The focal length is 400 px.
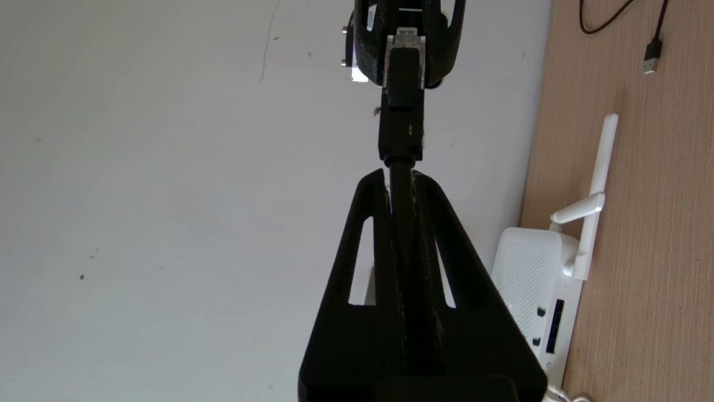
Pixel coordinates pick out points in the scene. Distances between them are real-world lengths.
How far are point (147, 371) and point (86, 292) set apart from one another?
0.366ft

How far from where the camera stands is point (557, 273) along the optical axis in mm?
409

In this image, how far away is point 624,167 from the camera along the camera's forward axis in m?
0.399

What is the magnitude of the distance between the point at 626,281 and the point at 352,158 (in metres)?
0.328

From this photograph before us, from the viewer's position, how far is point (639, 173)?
1.250ft

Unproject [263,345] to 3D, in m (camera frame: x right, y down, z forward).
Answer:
(-0.110, 0.170, 0.476)

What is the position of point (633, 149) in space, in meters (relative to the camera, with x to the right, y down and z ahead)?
(0.275, -0.051, 0.394)

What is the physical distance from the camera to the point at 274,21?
1.762 feet

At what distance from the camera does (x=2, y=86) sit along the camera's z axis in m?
0.467

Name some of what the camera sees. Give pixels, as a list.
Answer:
- ethernet cable (403, 97)

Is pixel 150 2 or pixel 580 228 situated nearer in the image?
pixel 580 228

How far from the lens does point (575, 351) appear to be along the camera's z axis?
40.3 cm

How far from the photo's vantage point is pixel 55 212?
1.504ft

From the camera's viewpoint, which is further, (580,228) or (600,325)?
(580,228)

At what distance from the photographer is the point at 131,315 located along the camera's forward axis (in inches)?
18.01

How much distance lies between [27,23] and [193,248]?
33.2 centimetres

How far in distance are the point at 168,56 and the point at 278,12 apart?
15.3 centimetres

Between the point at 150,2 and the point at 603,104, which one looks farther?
the point at 150,2
